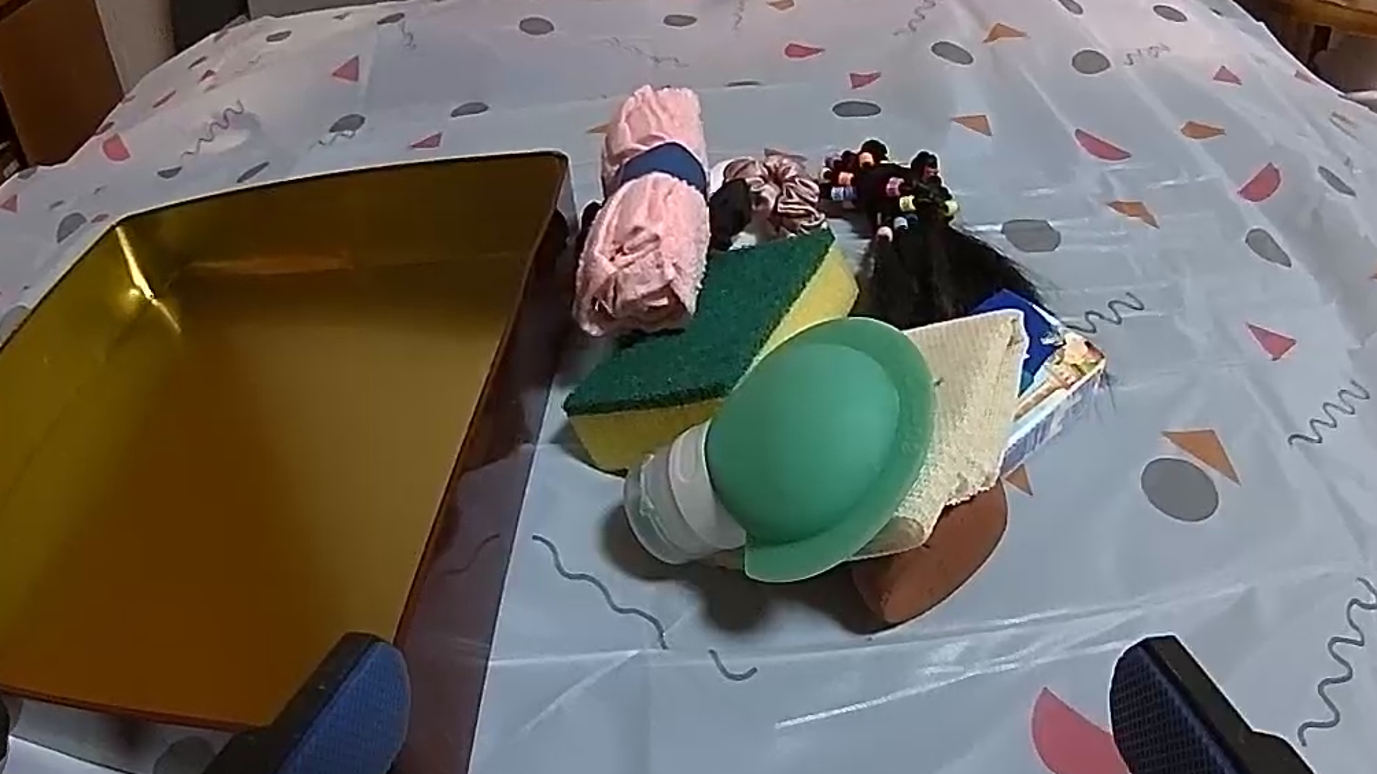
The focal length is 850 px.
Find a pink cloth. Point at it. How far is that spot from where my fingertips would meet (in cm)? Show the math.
Where the fingertips would meet: at (765, 624), depth ≈ 12.9 cm
Pink cloth: at (645, 247), depth ≈ 27.6 cm
Ahead = object depth − fingertip depth = 27.6 − 12.9 = 14.7 cm
Right of the fingertips ≈ -3.8 cm
Down from the fingertips ≈ -8.4 cm
Total distance = √(ahead² + right² + down²) = √(14.7² + (-3.8)² + (-8.4)²) = 17.4 cm
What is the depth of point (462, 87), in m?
0.622
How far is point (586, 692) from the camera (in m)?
0.223
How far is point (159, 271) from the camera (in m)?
0.386
